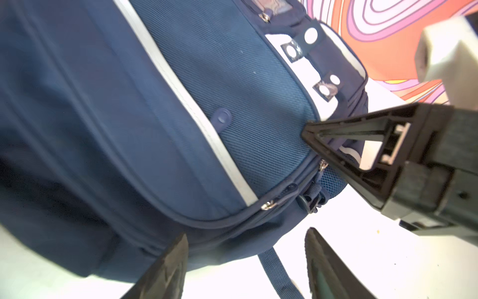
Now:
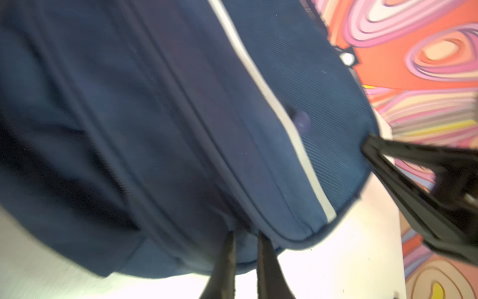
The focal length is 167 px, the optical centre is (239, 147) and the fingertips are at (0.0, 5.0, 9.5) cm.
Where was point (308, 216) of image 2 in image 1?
[224, 201]
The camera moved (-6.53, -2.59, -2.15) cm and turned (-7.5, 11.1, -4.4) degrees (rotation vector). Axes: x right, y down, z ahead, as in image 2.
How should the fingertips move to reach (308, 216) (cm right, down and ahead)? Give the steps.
In image 1: (224, 201)
Lens distortion: small
With the camera's turn undone = (224, 201) rotated by (7.5, -11.1, 4.4) degrees = (188, 177)
Parallax in x = 188 - 308 = -120 px
Pixels from centre = 188 - 239 = -51 px
Depth = (focal length × move right - pixels from centre × move ahead) / parallax = (167 × (-6.53) - (-51) × (-2.15)) / (-120) = (-1090.51 - 109.65) / (-120) = -1200.16 / (-120) = 10.0 cm
Right of the camera ≈ 4.1 cm
Down from the camera ≈ 3.9 cm
Offset = (right, down, depth) - fingertips = (4.1, 3.9, 10.0) - (0.0, 5.0, 9.5) = (4.1, -1.1, 0.5) cm
If I closed now, would that point be between the fingertips? maybe
